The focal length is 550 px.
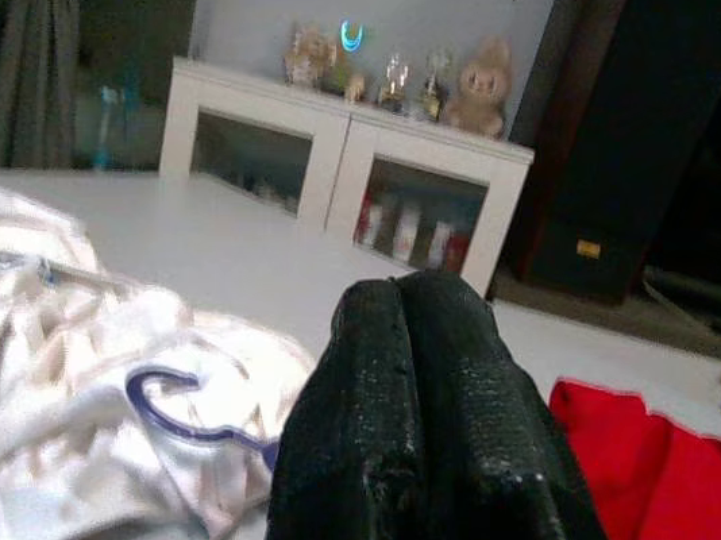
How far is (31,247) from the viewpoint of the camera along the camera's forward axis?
0.398 m

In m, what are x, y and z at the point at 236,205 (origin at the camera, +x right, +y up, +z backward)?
(-0.189, 0.099, -0.829)

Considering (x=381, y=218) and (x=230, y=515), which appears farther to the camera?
(x=381, y=218)

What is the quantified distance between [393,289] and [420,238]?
111.7cm

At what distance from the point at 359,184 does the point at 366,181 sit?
0.049 feet

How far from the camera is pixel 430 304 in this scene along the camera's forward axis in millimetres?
82

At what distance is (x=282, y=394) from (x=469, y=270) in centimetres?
89.2

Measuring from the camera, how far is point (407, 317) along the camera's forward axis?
0.272 feet

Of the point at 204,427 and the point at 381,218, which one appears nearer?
the point at 204,427

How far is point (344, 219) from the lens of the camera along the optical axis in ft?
3.677

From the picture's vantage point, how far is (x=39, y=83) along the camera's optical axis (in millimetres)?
1330

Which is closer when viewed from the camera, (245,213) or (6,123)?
(245,213)

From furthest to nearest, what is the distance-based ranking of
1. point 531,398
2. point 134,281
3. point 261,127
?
1. point 261,127
2. point 134,281
3. point 531,398

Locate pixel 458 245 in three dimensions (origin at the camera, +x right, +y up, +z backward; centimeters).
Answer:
(21.0, 5.5, -117.3)

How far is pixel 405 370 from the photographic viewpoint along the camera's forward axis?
6.8cm

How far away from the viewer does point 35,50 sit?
4.321ft

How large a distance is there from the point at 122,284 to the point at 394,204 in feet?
2.704

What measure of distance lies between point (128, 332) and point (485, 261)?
902 mm

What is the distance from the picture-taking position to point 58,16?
4.336 feet

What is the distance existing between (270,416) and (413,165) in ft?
2.953

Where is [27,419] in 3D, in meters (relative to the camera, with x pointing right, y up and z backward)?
(-0.146, -0.065, -0.240)

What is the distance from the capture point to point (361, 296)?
3.40 inches

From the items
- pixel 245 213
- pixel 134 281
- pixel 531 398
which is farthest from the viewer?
pixel 245 213
